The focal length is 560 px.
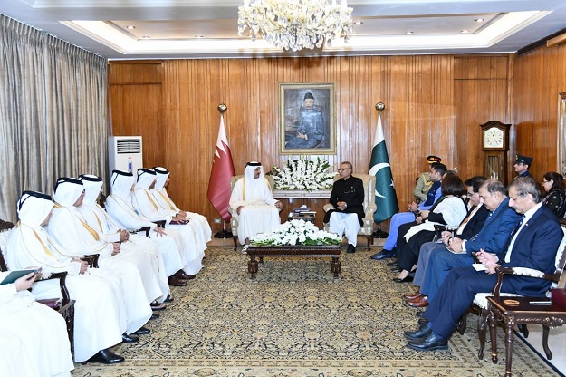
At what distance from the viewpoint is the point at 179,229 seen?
7828mm

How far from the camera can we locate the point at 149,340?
17.6 feet

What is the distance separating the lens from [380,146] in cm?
1095

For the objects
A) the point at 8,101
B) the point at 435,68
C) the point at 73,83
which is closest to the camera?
the point at 8,101

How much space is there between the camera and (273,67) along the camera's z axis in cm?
1138

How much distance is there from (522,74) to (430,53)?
178 centimetres

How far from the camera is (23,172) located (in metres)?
7.82

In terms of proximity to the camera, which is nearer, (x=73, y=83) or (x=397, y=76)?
(x=73, y=83)

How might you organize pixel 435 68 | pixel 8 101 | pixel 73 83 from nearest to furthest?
pixel 8 101 < pixel 73 83 < pixel 435 68

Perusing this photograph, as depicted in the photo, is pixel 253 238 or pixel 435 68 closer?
pixel 253 238

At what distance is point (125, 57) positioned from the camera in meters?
11.1

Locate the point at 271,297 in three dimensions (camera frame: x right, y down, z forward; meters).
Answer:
(-0.14, 1.32, 6.80)

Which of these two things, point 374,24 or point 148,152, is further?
point 148,152

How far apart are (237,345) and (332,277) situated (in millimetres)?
2778

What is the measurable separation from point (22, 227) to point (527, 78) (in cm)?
917

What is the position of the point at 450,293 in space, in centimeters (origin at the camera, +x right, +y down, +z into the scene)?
(146, 91, 490)

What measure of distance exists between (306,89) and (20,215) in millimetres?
7555

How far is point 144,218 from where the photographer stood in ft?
24.3

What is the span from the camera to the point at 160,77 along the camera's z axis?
11617 mm

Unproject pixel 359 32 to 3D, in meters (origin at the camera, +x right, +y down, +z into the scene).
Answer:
(1.39, -2.85, 10.23)

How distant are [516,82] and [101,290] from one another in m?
9.23

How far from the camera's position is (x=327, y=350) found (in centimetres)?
507

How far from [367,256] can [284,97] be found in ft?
12.9
